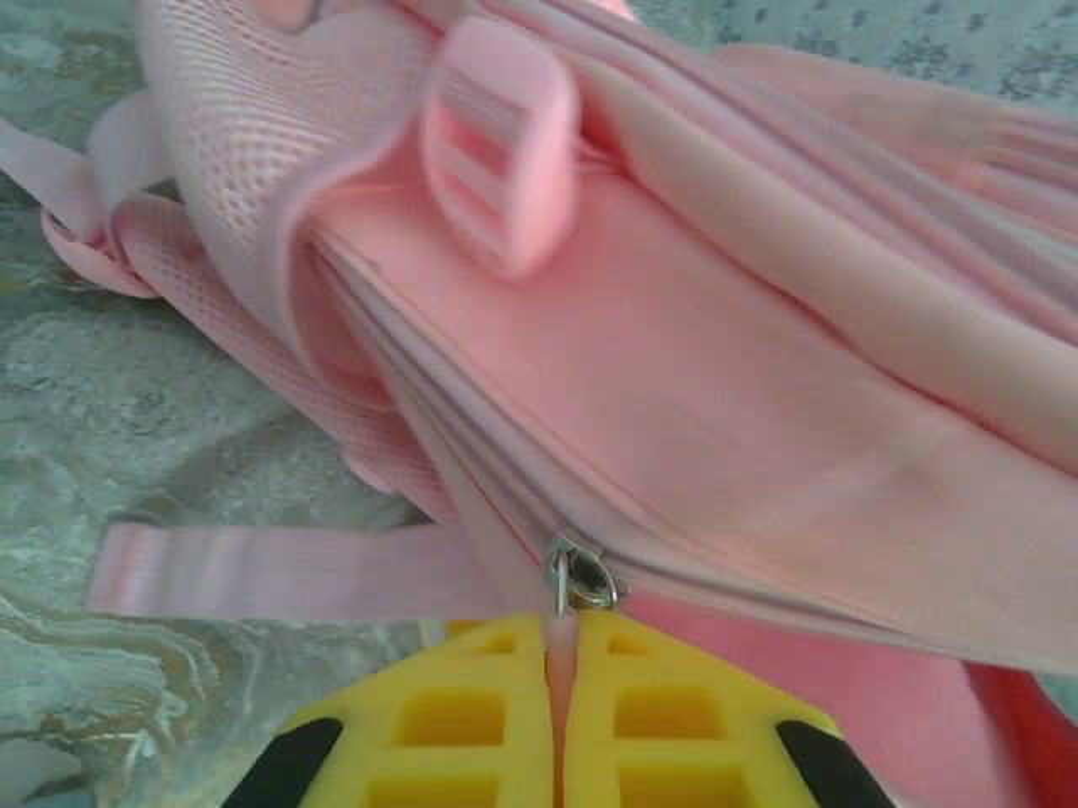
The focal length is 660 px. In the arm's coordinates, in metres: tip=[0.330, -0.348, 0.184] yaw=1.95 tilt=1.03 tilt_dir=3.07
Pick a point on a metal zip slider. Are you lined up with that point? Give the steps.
Metal zip slider: at (575, 571)
Where the gripper would land, going straight down: (267, 684)
Offset right in the image ≈ -0.003 m
Offset up in the image ≈ 0.010 m
Image right, in the arm's axes = (cos(yaw), sin(yaw)) = (cos(1.95), sin(1.95)) = (-0.370, 0.929)
Image up, in the arm's axes = (-sin(yaw), cos(yaw)) = (-0.929, -0.370)
Move = offset right × image right + offset up × image up = -0.003 × (-0.370, 0.929) + 0.010 × (-0.929, -0.370) = (-0.008, -0.006) m
Goal = tip + move = (0.330, -0.348) + (-0.008, -0.006) = (0.322, -0.354) m
Distance to move = √((-0.008)² + (-0.006)²) = 0.010 m
Lined up (within 0.02 m)? 0.010 < 0.02, so yes
